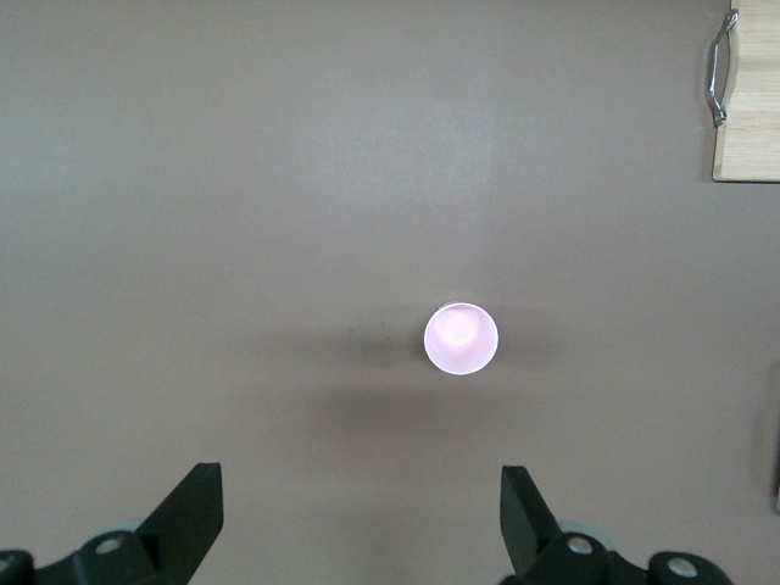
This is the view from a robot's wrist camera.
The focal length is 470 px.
Project the fingertip-to-pink cup at (461, 334) vector onto the approach axis: how long is it (cm)? Answer in a sentence.
=> Moving straight along its axis, the tool tip reaches the level of the pink cup at (461, 334) after 39.0 centimetres.
What lateral correction lines the TCP up with the pink cup at (461, 334) (cm)? Answer in a sentence.
=> The lateral shift required before the jaws line up with the pink cup at (461, 334) is 8.9 centimetres right.
